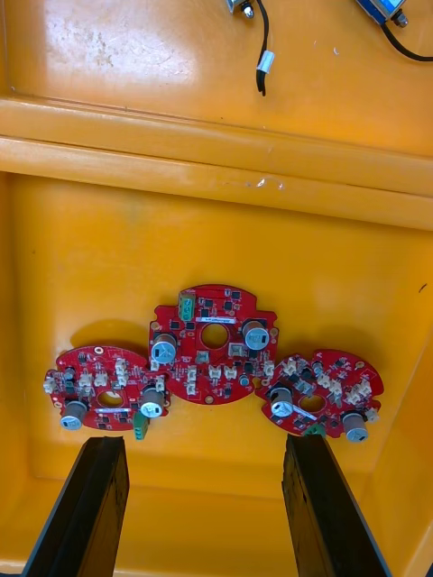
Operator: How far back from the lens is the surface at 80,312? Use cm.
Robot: Looks like 25.6 cm.
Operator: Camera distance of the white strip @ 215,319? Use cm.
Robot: About 25.0 cm.
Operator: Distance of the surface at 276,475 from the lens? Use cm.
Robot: The depth is 31.4 cm.
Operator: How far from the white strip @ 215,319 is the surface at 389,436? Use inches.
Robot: ~7.3 in
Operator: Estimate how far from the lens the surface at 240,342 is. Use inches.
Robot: 10.0 in from the camera.
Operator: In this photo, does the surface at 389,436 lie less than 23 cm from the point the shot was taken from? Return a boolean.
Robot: False
